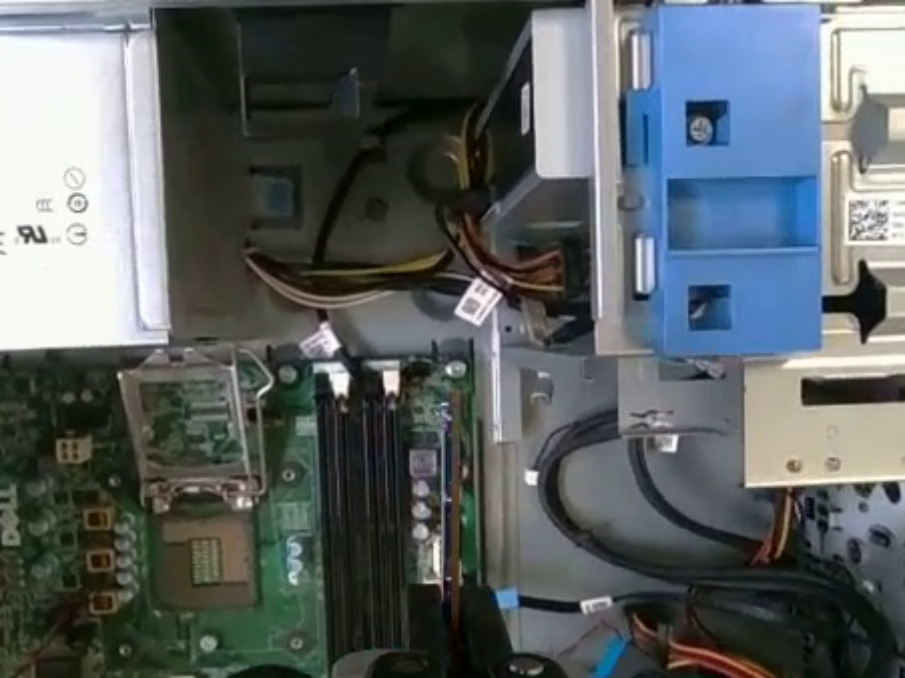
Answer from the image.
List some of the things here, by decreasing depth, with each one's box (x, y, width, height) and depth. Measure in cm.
- black cable: [311, 102, 149, 273]; 34.1 cm
- black cable: [518, 590, 301, 42]; 33.9 cm
- black cable: [628, 439, 133, 115]; 33.3 cm
- blue plastic drive bracket: [624, 4, 199, 353]; 18.8 cm

